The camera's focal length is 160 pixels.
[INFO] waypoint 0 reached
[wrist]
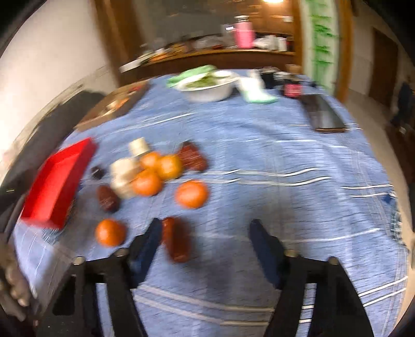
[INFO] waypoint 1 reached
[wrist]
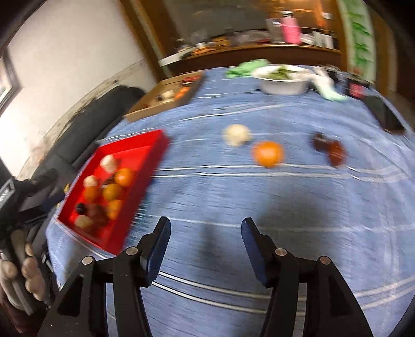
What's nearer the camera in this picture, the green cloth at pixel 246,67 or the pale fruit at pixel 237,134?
pale fruit
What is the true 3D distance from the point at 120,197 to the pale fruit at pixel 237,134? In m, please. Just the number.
0.208
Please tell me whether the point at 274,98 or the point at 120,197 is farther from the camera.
point at 274,98
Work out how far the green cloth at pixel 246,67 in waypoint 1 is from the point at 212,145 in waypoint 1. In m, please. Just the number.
0.411
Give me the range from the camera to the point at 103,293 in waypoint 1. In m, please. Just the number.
0.051
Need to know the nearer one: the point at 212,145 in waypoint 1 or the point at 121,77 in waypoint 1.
point at 212,145 in waypoint 1
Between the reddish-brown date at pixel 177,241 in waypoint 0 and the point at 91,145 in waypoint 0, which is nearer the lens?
reddish-brown date at pixel 177,241 in waypoint 0
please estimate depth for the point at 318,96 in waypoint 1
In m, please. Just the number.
0.263
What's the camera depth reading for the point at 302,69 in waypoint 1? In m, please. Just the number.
0.272
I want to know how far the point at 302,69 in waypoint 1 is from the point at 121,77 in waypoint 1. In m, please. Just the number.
1.571
